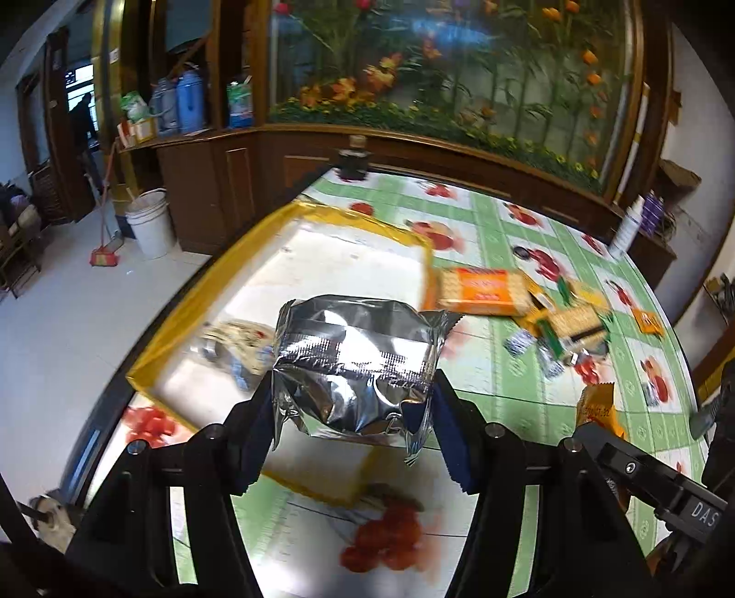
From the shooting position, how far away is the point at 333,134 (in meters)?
1.110

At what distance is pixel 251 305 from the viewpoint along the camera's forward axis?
0.280 m

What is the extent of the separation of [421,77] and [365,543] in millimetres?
1389

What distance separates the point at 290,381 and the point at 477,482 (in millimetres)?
71

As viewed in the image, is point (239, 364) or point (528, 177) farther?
point (528, 177)

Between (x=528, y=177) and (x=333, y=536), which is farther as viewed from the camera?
(x=528, y=177)

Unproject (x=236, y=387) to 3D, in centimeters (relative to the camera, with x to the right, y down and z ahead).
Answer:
(-9.7, 7.1, 21.4)

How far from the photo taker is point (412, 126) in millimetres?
1073

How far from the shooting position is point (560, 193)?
39.77 inches

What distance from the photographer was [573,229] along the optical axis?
20.50 inches

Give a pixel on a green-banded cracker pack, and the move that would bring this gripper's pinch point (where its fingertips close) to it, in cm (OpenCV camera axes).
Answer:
(577, 322), offset (24.3, -1.2, 10.6)

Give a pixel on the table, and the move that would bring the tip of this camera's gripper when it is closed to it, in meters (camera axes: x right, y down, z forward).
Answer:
(501,382), offset (0.139, 0.041, 0.103)

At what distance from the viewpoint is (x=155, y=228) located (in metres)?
1.411

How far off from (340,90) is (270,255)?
3.635 feet

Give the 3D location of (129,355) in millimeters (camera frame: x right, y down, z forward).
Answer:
(-230, 55, 220)

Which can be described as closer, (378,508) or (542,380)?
(378,508)

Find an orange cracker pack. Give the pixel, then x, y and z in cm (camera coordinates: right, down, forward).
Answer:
(483, 291), at (13.7, -1.1, 27.9)

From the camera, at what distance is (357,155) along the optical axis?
0.522 meters

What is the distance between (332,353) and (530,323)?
264 millimetres

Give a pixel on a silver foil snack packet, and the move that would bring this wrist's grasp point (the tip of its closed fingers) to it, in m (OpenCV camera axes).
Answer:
(356, 364), offset (0.001, -0.013, -0.034)

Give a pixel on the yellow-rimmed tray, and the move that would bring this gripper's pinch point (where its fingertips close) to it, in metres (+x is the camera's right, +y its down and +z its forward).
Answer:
[184,318], offset (-0.147, -0.021, 0.085)

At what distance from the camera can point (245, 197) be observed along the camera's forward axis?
4.466ft

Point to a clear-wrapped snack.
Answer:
[230,341]
